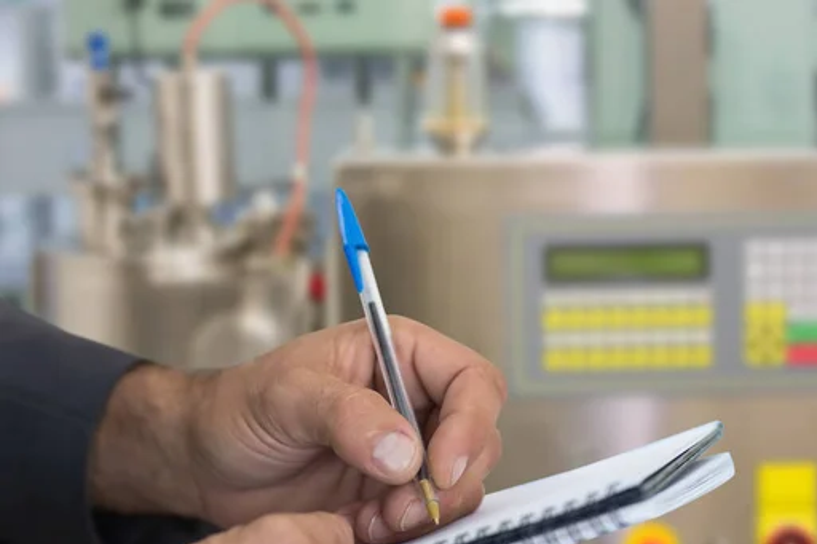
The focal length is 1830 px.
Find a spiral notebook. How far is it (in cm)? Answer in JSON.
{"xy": [535, 520], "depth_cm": 71.1}
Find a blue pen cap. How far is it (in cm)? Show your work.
Location: (350, 235)
Opposite edges: (340, 189), (361, 291)
Size in the image = sqrt((361 - 340)^2 + (291 - 189)^2) = 104 px
Actual size ≈ 4.6 cm
Depth = focal length * actual size / size in the image = 1830 * 4.6 / 104 = 80.9 cm
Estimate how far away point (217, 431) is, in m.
0.928
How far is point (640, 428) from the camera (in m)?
1.189
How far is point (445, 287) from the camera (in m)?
1.183
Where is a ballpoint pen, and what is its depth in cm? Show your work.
Location: (380, 329)
Opposite edges: (339, 189), (438, 524)
Size in the image = sqrt((438 - 339)^2 + (524 - 189)^2) = 349 px
Actual size ≈ 15.7 cm
Depth = focal length * actual size / size in the image = 1830 * 15.7 / 349 = 82.3 cm
